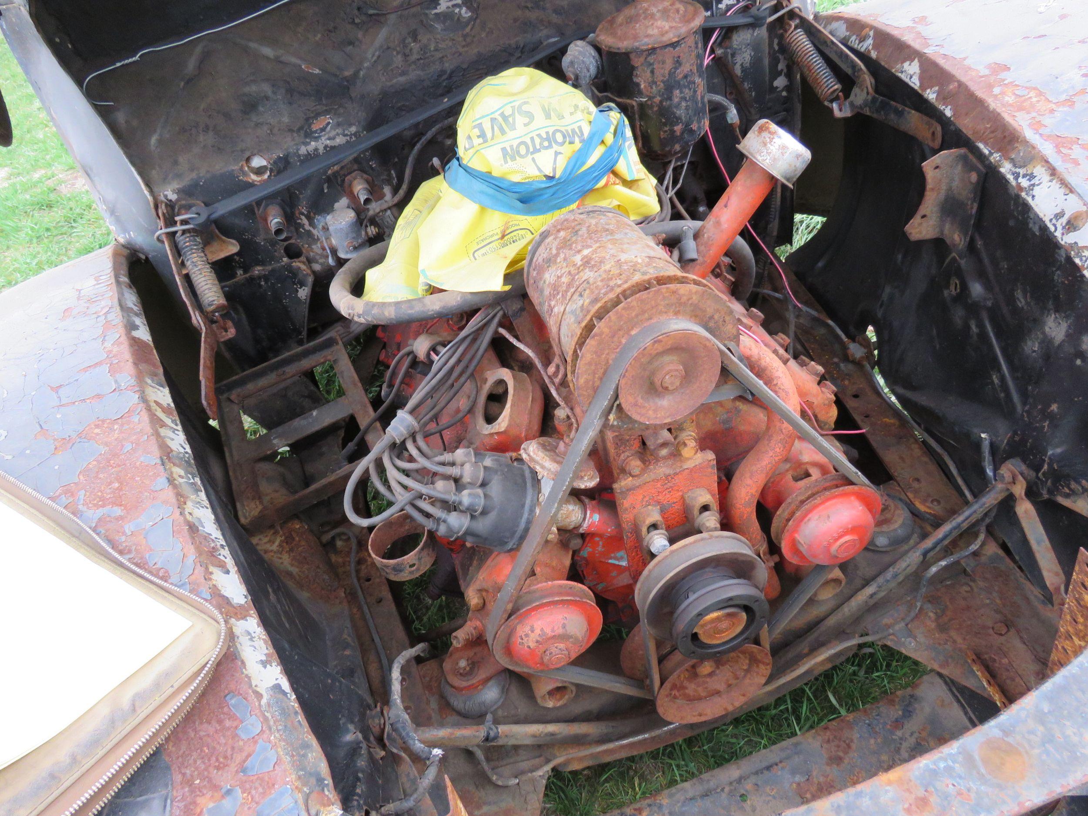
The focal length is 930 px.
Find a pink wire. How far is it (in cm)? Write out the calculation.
Pixel: (758, 242)
Endpoints: (713, 36), (821, 434)
Size in pixels = √((821 - 713)² + (434 - 36)²) = 412 px
Real size ≈ 54.6 cm
Distance = focal length · real size / size in pixels = 930 · 54.6 / 412 = 123.2 cm
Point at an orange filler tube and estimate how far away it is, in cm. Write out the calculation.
Pixel: (747, 190)
Endpoints: (690, 273), (787, 133)
Size in pixels = √((787 - 690)² + (273 - 133)²) = 170 px
Real size ≈ 17.0 cm
Distance = focal length · real size / size in pixels = 930 · 17.0 / 170 = 93.0 cm
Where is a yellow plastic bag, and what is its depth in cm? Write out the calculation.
Pixel: (510, 151)
Endpoints: (367, 299), (593, 108)
Size in pixels = √((593 - 367)² + (299 - 108)²) = 296 px
Real size ≈ 31.5 cm
Distance = focal length · real size / size in pixels = 930 · 31.5 / 296 = 99.0 cm
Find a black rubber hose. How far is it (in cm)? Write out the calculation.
Pixel: (405, 306)
Endpoints: (329, 290), (525, 293)
Size in pixels = √((525 - 329)² + (293 - 290)²) = 196 px
Real size ≈ 21.2 cm
Distance = focal length · real size / size in pixels = 930 · 21.2 / 196 = 100.6 cm
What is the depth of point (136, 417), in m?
0.849
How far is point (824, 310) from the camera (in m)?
1.366
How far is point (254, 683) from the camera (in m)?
0.686
